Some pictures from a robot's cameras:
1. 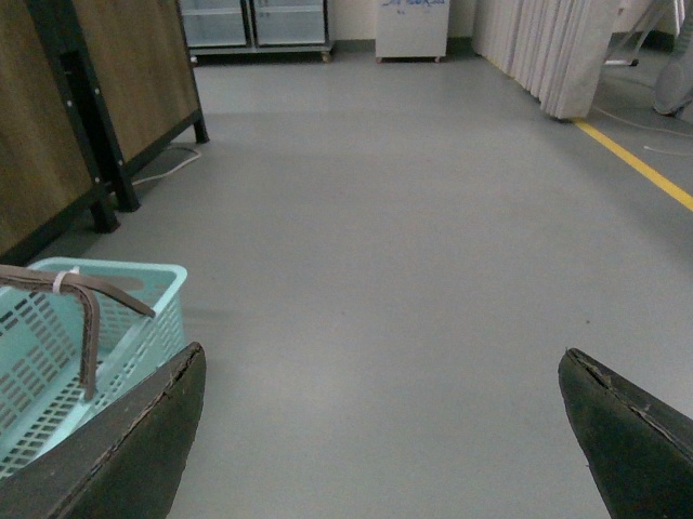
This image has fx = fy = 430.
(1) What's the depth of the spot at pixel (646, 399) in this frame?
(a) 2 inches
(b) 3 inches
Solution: (b) 3 inches
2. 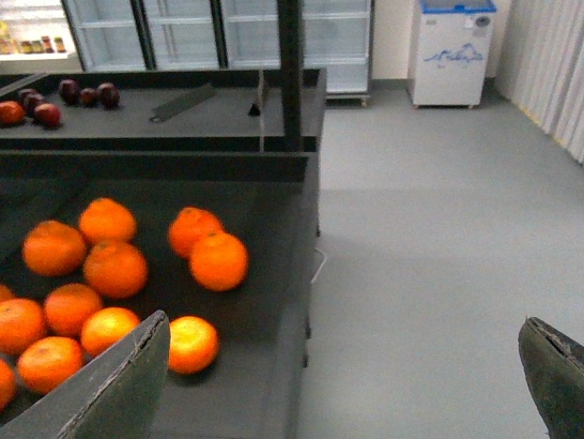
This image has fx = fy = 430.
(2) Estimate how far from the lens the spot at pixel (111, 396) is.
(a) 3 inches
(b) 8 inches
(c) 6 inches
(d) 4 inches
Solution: (a) 3 inches
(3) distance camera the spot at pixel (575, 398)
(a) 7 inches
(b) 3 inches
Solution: (b) 3 inches
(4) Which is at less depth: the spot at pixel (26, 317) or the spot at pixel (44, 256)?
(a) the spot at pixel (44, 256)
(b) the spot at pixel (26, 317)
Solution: (b) the spot at pixel (26, 317)
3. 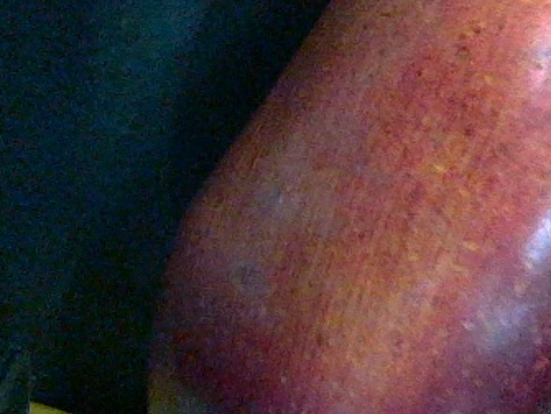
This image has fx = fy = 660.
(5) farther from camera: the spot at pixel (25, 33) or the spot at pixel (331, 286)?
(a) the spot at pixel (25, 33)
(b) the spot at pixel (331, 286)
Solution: (a) the spot at pixel (25, 33)
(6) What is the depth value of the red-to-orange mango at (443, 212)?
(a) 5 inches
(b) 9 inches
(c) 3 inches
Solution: (c) 3 inches
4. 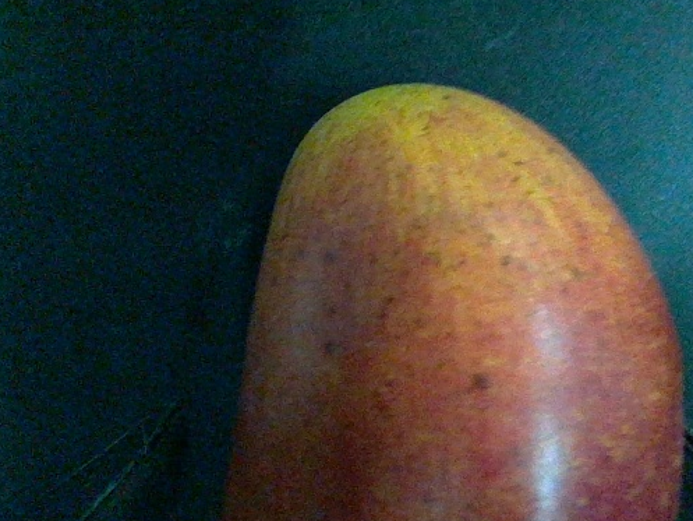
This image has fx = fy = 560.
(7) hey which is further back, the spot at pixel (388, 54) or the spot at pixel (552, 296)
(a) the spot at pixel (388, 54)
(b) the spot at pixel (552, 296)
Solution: (a) the spot at pixel (388, 54)
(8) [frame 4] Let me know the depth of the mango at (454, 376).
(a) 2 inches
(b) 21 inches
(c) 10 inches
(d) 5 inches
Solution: (a) 2 inches
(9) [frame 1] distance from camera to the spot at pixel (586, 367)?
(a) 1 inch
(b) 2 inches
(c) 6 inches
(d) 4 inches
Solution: (d) 4 inches
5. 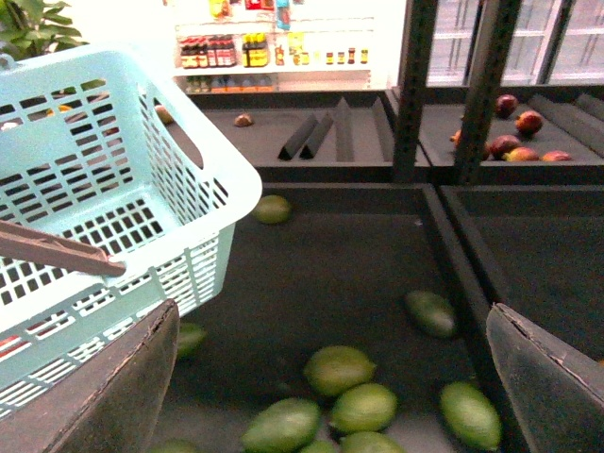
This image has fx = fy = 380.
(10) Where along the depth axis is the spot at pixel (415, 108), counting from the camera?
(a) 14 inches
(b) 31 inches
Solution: (b) 31 inches
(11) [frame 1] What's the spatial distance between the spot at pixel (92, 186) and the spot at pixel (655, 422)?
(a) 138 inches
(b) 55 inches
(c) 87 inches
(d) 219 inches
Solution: (b) 55 inches
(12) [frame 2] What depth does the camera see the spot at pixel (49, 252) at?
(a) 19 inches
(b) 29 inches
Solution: (b) 29 inches
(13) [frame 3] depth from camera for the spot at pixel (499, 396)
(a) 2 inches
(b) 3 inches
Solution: (b) 3 inches
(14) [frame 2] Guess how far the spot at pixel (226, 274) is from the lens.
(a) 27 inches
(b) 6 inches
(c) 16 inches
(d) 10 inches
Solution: (a) 27 inches
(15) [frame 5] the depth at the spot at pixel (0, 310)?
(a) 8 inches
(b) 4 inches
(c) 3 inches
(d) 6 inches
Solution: (a) 8 inches
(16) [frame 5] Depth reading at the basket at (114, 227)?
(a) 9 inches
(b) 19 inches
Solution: (b) 19 inches
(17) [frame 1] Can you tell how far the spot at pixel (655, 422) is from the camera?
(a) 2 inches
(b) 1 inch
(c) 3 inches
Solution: (c) 3 inches
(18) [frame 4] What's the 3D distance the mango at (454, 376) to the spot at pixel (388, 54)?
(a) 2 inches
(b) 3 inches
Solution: (b) 3 inches
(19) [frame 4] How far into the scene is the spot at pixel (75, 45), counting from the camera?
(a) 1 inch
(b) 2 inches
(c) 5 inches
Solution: (c) 5 inches
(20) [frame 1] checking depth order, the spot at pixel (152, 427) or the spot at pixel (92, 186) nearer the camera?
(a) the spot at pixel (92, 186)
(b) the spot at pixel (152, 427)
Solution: (b) the spot at pixel (152, 427)
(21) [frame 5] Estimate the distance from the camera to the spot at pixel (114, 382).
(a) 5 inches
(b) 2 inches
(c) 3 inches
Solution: (c) 3 inches
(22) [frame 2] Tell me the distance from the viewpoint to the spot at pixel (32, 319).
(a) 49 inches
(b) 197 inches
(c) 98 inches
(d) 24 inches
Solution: (d) 24 inches
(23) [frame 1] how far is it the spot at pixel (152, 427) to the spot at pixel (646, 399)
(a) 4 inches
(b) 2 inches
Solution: (a) 4 inches
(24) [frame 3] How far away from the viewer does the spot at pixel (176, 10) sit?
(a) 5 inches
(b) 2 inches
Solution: (a) 5 inches
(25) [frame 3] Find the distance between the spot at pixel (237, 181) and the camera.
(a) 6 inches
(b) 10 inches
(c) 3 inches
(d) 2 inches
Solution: (c) 3 inches
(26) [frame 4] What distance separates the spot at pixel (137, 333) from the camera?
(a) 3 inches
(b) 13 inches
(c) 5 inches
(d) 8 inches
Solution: (c) 5 inches
